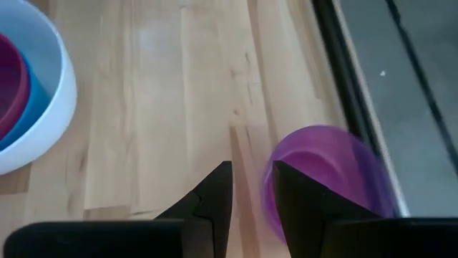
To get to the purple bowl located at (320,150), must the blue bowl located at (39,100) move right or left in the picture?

right

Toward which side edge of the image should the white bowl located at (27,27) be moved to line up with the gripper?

right

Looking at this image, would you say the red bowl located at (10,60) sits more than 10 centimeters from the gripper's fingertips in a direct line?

yes

